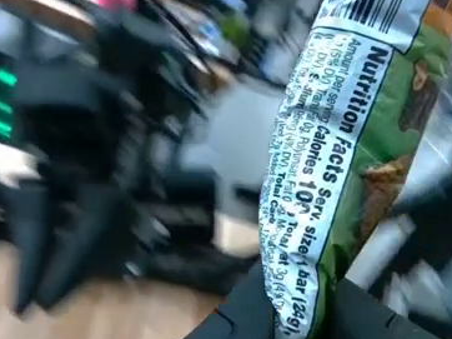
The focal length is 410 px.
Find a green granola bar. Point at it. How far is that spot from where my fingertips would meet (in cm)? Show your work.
Where the fingertips would meet: pixel (299, 283), depth ≈ 11.0 cm
Green granola bar: pixel (360, 121), depth ≈ 8.2 cm
Forward = object depth − fingertip depth = 8.2 − 11.0 = -2.8 cm
Right of the fingertips ≈ 1.0 cm
Down from the fingertips ≈ -3.7 cm
Distance = √(forward² + right² + down²) = √((-2.8)² + 1.0² + (-3.7)²) = 4.7 cm
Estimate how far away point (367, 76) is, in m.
0.081
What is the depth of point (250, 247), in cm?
60.2
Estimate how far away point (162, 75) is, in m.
0.307
